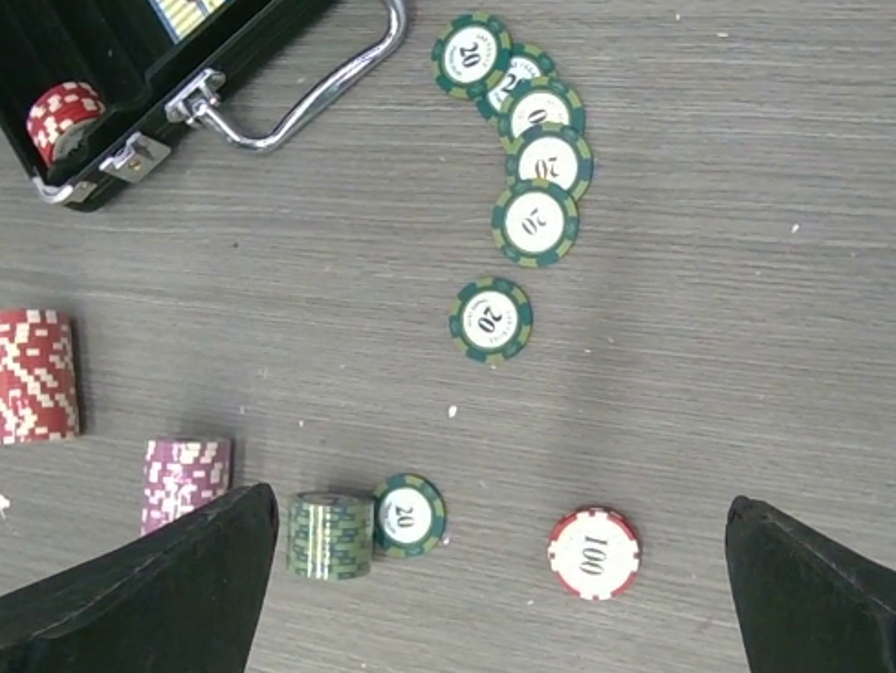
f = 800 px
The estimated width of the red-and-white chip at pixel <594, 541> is 1.7 inches.
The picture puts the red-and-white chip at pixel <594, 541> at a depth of 14.0 inches.
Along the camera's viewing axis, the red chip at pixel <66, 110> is 14.9 inches out.
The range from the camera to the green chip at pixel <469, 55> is 14.5 inches.
